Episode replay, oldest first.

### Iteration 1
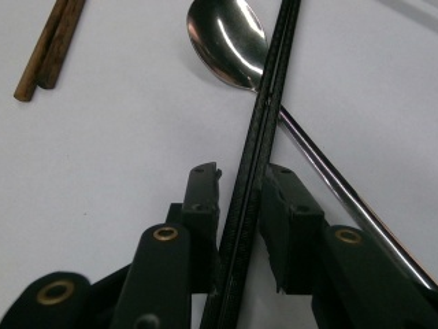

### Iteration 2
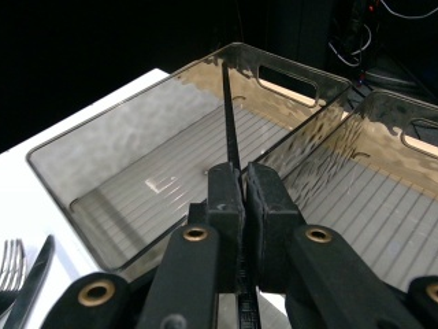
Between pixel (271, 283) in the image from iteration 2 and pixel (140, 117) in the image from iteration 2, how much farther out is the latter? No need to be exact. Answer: Behind pixel (271, 283) in the image from iteration 2, at a greater camera distance, sits pixel (140, 117) in the image from iteration 2, by 24cm.

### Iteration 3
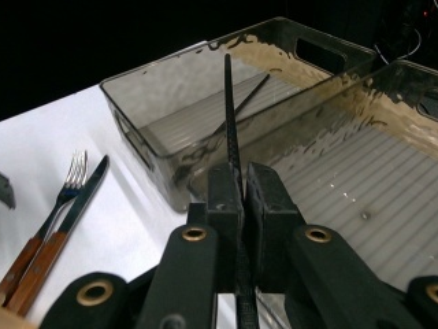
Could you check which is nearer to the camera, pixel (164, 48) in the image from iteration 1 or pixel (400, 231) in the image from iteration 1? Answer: Of pixel (164, 48) in the image from iteration 1 and pixel (400, 231) in the image from iteration 1, nearest the camera position is pixel (400, 231) in the image from iteration 1.
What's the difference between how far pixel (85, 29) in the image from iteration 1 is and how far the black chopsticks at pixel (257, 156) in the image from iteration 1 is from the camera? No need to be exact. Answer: The extra depth of pixel (85, 29) in the image from iteration 1 over the black chopsticks at pixel (257, 156) in the image from iteration 1 is 4cm.
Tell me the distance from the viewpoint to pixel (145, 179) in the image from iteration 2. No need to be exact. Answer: The distance between the camera and pixel (145, 179) in the image from iteration 2 comes out to 32cm.
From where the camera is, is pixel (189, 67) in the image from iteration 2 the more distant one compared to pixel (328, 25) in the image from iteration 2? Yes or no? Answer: no
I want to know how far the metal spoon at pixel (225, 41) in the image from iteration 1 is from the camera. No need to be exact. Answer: The photo places the metal spoon at pixel (225, 41) in the image from iteration 1 at a depth of 14cm.
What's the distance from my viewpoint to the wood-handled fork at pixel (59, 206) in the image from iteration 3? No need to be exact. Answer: Measured from the camera, the wood-handled fork at pixel (59, 206) in the image from iteration 3 is 29cm away.
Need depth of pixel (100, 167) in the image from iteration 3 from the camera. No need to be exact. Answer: Looking through the camera, pixel (100, 167) in the image from iteration 3 is about 33cm away.
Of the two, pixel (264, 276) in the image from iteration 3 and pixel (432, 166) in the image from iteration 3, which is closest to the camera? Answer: Out of pixel (264, 276) in the image from iteration 3 and pixel (432, 166) in the image from iteration 3, closest to the camera is pixel (264, 276) in the image from iteration 3.
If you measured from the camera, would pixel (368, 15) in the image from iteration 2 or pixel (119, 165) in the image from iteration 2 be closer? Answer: Of pixel (368, 15) in the image from iteration 2 and pixel (119, 165) in the image from iteration 2, nearest the camera position is pixel (119, 165) in the image from iteration 2.
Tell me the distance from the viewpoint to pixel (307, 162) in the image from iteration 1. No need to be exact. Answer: From the look of it, pixel (307, 162) in the image from iteration 1 is 12cm from the camera.
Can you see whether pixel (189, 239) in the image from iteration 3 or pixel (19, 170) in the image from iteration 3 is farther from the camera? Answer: Comparing pixel (189, 239) in the image from iteration 3 with pixel (19, 170) in the image from iteration 3, the object at greater depth is pixel (19, 170) in the image from iteration 3.
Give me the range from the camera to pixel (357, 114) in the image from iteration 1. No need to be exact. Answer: The photo places pixel (357, 114) in the image from iteration 1 at a depth of 13cm.
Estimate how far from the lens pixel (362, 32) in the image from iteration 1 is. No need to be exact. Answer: The camera is separated from pixel (362, 32) in the image from iteration 1 by 15cm.
